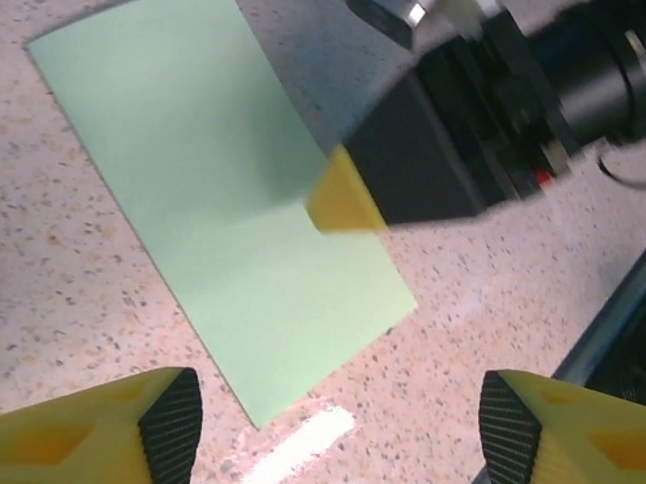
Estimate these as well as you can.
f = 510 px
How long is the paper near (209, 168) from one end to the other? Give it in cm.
20.5 cm
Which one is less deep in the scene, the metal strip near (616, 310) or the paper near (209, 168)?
The paper
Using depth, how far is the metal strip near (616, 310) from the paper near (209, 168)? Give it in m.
0.355 m
